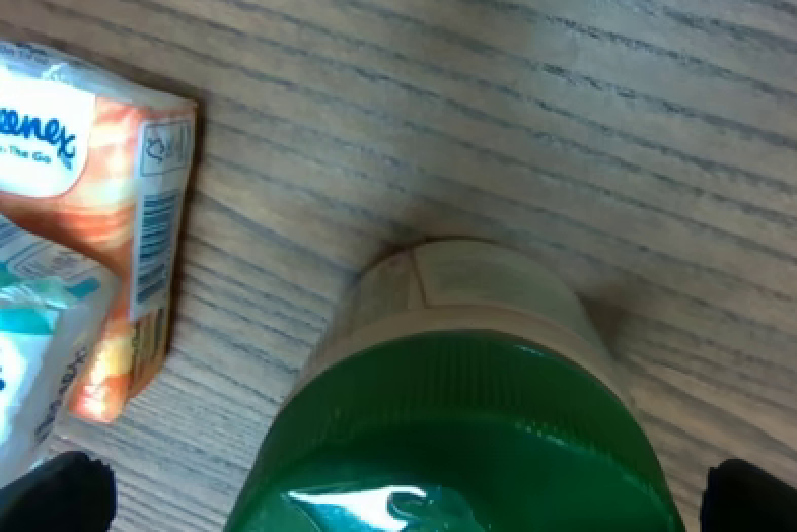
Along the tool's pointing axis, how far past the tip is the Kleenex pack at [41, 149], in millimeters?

around 58 millimeters

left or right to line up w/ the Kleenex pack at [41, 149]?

left

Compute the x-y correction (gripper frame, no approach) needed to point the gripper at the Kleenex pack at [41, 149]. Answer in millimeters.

left 78 millimeters and up 34 millimeters

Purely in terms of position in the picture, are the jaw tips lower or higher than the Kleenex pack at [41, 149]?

lower

